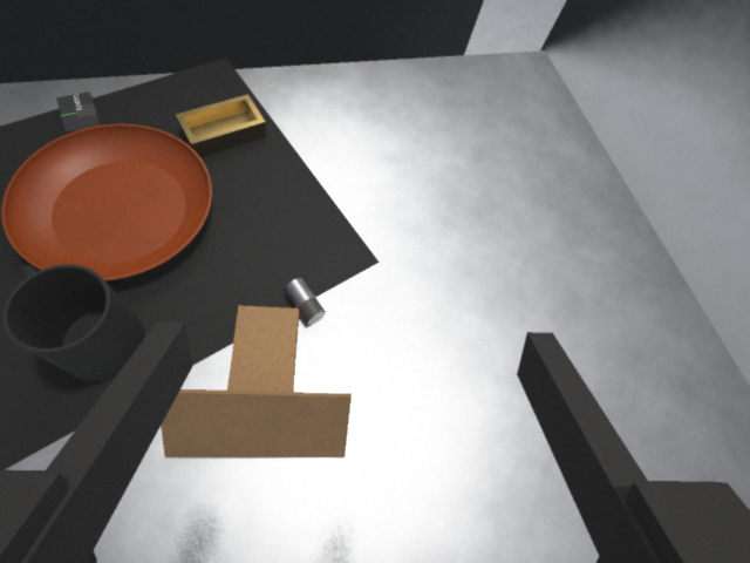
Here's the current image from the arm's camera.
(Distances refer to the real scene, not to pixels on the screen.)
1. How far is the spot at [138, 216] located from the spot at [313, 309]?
25.1 cm
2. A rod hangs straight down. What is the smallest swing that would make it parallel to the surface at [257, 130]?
1 deg
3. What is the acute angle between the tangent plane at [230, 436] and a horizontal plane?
52 deg
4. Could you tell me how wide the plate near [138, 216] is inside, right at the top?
21.8 cm
